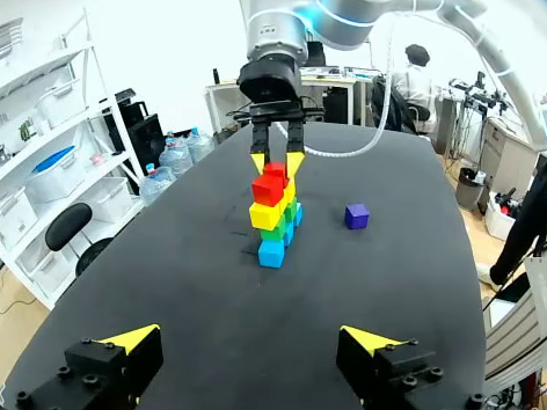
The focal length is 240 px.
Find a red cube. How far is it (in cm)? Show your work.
Position in the image: (267, 188)
Edges: (253, 189), (283, 189)
Apparent size = 283 - 253 = 30 px
Physical size ≈ 4.0 cm
Depth = focal length × physical size / apparent size = 240 × 4.0 / 30 = 32.0 cm
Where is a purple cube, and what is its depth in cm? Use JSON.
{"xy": [357, 214], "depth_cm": 36.8}
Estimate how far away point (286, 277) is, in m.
0.340
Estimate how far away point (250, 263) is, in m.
0.370
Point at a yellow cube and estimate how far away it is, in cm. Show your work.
Position in the image: (264, 217)
Edges: (250, 218), (282, 213)
Apparent size = √((282 - 250)² + (218 - 213)²) = 32 px
Physical size ≈ 4.5 cm
Depth = focal length × physical size / apparent size = 240 × 4.5 / 32 = 33.8 cm
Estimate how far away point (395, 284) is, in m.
0.295
